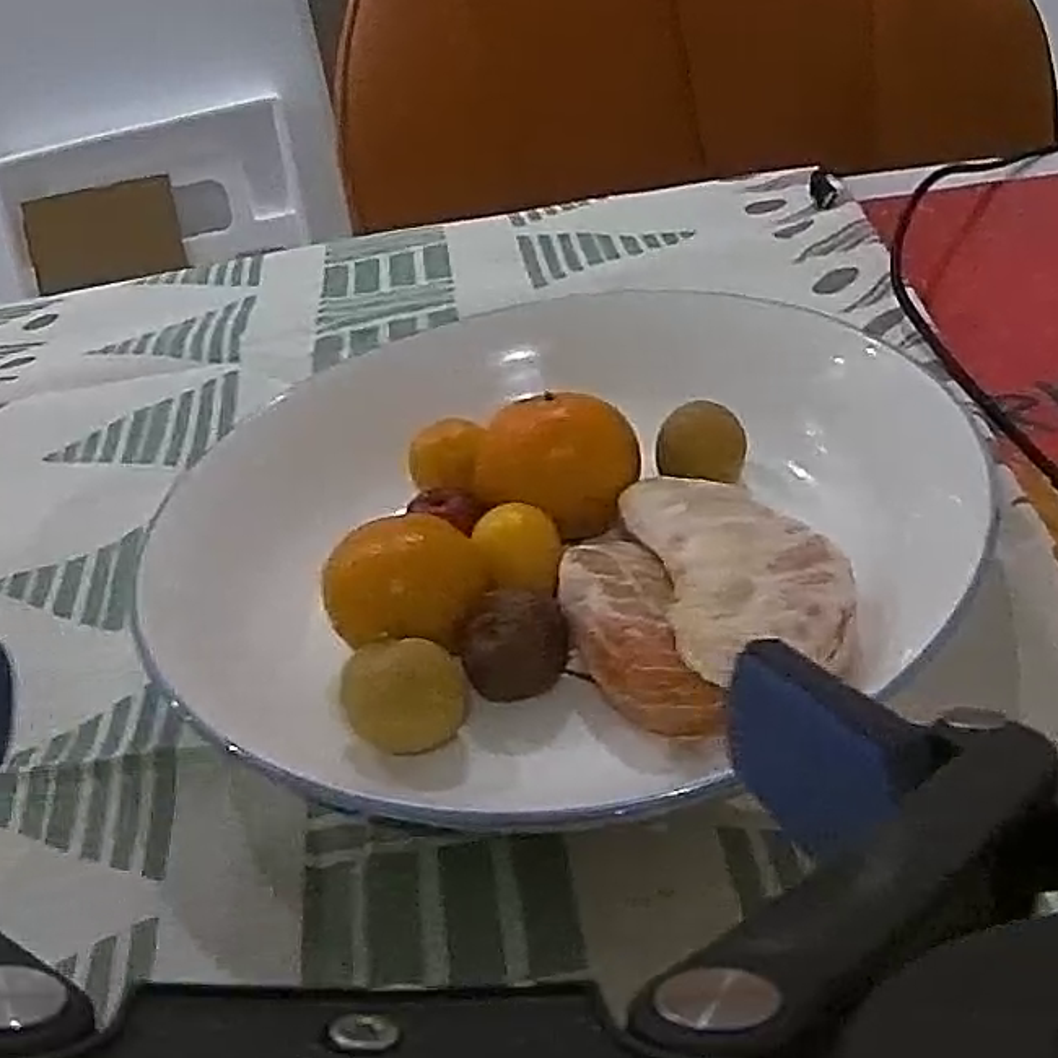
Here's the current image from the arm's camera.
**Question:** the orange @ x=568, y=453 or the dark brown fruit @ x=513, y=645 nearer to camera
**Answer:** the dark brown fruit

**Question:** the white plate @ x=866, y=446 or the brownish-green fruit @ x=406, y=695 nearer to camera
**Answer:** the brownish-green fruit

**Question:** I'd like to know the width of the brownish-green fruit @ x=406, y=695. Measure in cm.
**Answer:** about 3 centimeters

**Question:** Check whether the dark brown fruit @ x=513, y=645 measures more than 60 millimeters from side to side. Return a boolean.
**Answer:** false

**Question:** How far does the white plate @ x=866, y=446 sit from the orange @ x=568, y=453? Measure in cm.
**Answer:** about 8 centimeters

